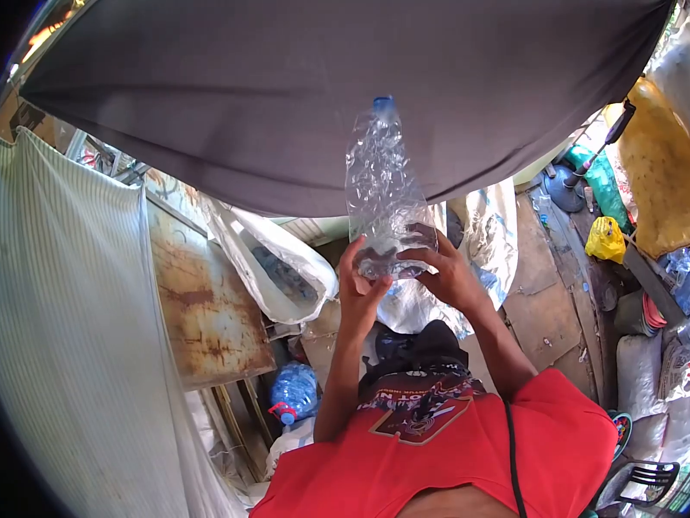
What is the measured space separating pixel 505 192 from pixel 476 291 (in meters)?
0.776

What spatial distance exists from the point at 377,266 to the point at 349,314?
0.271 feet

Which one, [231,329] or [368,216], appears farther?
[231,329]

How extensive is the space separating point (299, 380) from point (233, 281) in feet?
1.958

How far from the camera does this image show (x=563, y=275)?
4.238ft

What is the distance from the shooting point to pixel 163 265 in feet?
2.353

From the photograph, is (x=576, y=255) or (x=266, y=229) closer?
(x=266, y=229)

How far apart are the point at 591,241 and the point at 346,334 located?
6.141 feet

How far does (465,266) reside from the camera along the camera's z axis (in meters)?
0.348

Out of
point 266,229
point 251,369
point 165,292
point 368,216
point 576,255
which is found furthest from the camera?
point 576,255

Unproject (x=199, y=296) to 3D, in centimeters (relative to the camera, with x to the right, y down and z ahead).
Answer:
(-57.1, 15.1, 91.8)

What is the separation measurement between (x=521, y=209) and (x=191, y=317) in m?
1.920

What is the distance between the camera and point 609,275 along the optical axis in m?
1.195

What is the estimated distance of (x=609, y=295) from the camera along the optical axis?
1092 mm

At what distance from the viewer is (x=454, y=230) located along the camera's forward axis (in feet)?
4.258

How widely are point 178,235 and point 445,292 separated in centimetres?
95.4

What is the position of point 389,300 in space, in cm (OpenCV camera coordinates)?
(20.5, 19.6, 121.4)

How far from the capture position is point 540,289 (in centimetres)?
129.4

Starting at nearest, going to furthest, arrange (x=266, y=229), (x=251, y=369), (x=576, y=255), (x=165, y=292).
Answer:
(x=165, y=292)
(x=266, y=229)
(x=251, y=369)
(x=576, y=255)

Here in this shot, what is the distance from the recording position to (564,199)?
1.369m

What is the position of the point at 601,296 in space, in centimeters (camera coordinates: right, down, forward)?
(169.1, 29.7, 113.4)

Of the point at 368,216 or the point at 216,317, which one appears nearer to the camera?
the point at 368,216

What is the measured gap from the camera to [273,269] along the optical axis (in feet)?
4.320
